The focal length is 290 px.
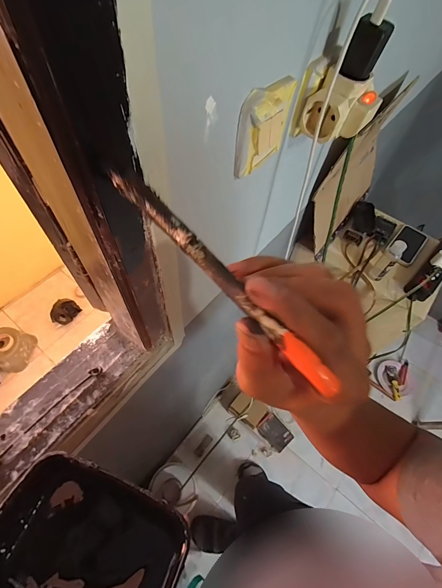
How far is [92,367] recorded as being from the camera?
43.5 cm

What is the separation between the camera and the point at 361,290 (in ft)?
2.523

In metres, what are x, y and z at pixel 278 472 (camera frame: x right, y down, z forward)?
(0.271, 0.840, 1.373)

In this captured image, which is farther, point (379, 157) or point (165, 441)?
point (379, 157)

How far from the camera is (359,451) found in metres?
0.323

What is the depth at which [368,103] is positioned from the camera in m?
0.327

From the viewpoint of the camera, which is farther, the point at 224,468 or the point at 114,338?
the point at 224,468

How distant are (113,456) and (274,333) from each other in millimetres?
1327

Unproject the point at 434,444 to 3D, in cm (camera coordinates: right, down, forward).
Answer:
(24.4, 17.2, 33.3)

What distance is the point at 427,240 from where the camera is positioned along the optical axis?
816 millimetres

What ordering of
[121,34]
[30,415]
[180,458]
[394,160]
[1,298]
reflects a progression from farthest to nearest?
[1,298] → [394,160] → [180,458] → [30,415] → [121,34]

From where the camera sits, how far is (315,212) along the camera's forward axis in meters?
0.659

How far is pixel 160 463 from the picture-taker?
1301 millimetres

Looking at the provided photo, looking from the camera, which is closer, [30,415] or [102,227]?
[102,227]

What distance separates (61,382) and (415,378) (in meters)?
1.787

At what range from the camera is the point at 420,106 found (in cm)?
133.3

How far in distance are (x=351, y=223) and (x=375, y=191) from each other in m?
1.158

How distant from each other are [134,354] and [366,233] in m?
0.701

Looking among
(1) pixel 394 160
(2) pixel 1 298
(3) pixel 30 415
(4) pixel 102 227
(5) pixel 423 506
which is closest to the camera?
(4) pixel 102 227

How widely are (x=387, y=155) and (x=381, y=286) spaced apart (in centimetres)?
122.6

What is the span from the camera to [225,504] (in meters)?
1.285

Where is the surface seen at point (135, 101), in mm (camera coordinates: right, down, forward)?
(-52, -117, 176)

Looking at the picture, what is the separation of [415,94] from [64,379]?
1.799m
